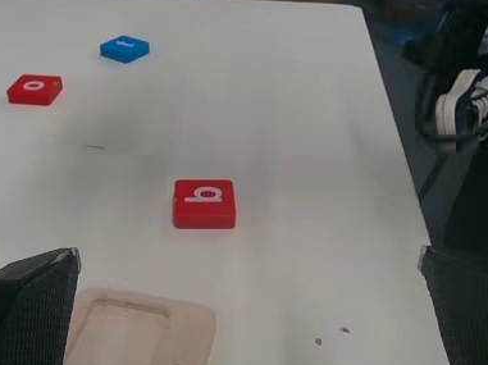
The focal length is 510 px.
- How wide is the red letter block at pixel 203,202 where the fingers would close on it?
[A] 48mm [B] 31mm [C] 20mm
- [B]
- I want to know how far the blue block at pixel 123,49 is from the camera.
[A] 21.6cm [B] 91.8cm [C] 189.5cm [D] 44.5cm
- [D]
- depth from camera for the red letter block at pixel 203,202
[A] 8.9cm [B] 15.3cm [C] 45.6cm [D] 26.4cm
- [D]
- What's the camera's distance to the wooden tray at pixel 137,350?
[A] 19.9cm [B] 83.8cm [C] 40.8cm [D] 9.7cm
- [A]
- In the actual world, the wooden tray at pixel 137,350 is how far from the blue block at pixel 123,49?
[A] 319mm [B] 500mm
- [A]
